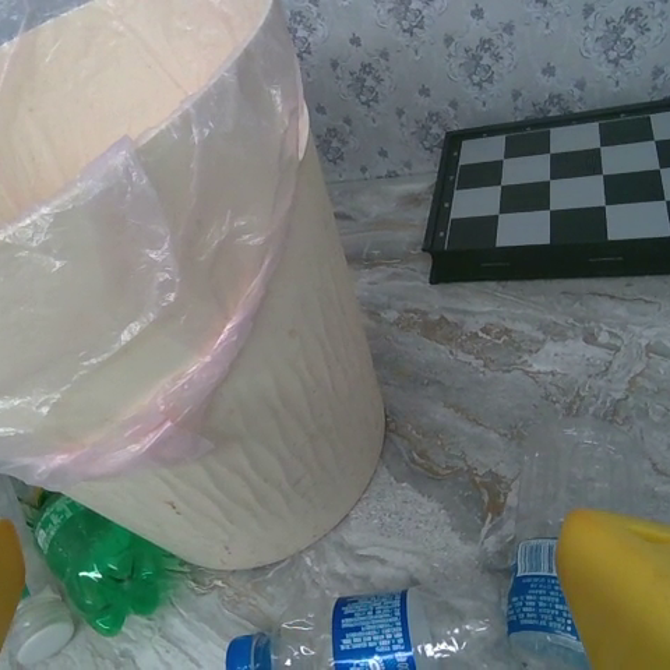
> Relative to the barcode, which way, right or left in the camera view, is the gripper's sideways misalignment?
left
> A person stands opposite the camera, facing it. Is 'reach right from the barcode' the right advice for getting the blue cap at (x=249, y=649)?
yes
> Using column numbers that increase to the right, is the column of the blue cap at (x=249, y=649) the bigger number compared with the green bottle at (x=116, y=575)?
yes
